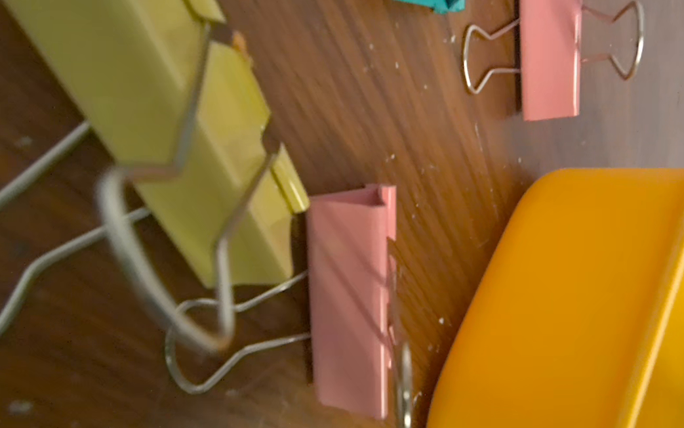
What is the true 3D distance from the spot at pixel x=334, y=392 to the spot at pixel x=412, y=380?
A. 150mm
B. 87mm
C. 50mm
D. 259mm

C

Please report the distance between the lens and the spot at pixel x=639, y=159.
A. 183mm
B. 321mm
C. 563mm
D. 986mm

B

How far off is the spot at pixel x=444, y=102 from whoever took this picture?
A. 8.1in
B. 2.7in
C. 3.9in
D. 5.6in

D

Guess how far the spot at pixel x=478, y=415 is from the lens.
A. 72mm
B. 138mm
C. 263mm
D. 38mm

B

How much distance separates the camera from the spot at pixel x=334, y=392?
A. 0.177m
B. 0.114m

B

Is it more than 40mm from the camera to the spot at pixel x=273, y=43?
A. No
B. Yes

B

